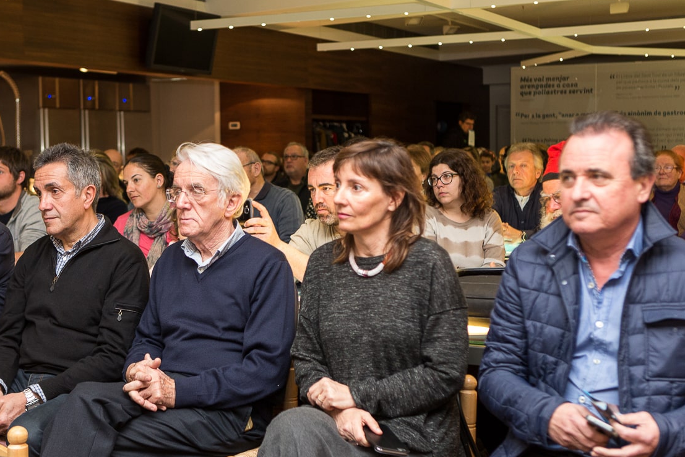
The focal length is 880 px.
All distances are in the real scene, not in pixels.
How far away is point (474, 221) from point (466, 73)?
12.8 meters

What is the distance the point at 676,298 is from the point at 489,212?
2.62m

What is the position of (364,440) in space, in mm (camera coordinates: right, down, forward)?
(54, 541, 2254)

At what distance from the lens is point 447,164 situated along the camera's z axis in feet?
15.0

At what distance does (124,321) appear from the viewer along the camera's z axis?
2899 millimetres

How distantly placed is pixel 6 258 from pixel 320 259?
1.48 metres

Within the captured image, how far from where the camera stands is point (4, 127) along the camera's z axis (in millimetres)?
9170

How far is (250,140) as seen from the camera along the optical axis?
12.6 meters

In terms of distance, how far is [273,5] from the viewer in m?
10.5

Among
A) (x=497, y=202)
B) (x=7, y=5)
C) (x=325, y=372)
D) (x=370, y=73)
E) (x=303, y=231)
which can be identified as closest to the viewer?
(x=325, y=372)

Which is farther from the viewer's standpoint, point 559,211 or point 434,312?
point 559,211

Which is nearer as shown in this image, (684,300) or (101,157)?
(684,300)

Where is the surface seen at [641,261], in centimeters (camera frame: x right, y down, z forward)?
(70, 8, 209)

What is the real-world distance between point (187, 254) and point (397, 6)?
21.1 ft

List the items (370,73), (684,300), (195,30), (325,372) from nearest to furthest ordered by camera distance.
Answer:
(684,300), (325,372), (195,30), (370,73)

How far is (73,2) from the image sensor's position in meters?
8.92

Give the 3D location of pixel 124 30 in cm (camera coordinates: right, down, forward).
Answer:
(-243, -221, 959)

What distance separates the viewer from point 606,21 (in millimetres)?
13278

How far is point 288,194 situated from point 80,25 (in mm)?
4578

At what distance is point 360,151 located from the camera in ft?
7.80

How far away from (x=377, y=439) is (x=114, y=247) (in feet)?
4.16

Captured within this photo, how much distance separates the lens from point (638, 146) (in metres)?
2.07

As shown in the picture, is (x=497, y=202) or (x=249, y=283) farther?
(x=497, y=202)
